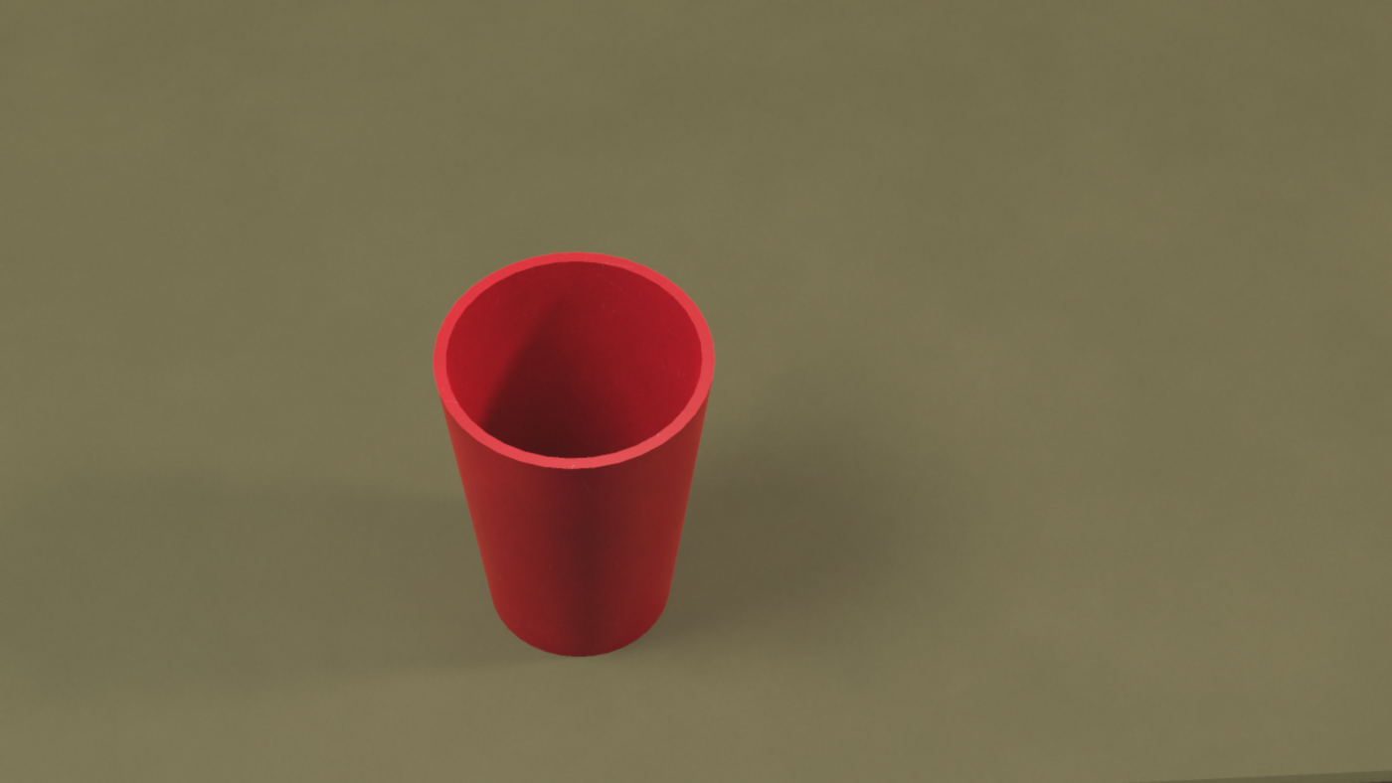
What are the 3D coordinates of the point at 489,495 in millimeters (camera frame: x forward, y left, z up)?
(772, 50, -25)

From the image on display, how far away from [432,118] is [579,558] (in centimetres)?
21.2

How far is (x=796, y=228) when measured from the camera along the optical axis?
0.923m

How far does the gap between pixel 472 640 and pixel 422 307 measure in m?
0.116

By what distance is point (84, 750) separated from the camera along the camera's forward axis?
807 mm

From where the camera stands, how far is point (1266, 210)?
0.929 m

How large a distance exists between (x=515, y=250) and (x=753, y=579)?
0.440 feet

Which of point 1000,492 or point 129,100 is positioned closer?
point 1000,492

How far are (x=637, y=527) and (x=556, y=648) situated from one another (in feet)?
0.198

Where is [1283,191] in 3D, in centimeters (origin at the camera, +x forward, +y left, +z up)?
(93.4, -17.3, 5.9)

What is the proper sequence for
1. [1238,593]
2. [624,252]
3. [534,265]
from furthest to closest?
[624,252] → [1238,593] → [534,265]

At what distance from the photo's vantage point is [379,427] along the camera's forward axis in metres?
0.874

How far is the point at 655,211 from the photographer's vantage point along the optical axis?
926 millimetres

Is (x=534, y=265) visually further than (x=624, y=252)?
No

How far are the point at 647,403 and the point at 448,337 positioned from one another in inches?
2.57

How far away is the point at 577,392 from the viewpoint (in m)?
0.821

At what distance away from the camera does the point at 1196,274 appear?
35.95 inches

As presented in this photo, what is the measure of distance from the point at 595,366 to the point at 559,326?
17 mm

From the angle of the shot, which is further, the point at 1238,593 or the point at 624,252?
the point at 624,252

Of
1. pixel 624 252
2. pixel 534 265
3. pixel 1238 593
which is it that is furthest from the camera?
pixel 624 252

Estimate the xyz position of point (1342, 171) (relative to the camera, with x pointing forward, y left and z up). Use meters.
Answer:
(0.940, -0.192, 0.065)

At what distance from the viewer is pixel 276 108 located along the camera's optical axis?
95.0 cm

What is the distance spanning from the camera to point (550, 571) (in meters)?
0.790
